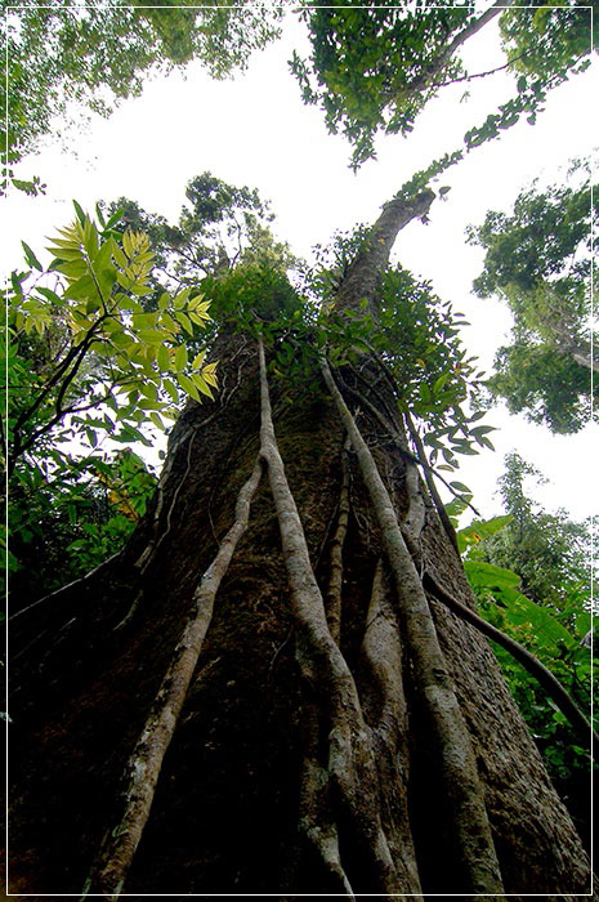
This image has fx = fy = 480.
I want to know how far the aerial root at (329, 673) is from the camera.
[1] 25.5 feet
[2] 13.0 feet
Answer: 2
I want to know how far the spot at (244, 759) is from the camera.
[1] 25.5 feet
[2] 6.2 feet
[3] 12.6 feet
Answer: 3
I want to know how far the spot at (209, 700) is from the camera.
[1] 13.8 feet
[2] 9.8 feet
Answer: 1
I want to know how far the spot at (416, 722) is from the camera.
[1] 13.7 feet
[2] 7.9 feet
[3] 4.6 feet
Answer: 1
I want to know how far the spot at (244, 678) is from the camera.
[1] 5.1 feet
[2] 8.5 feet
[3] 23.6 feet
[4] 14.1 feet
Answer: 4
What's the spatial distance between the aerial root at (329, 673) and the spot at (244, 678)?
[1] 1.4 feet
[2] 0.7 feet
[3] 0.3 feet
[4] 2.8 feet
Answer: 4
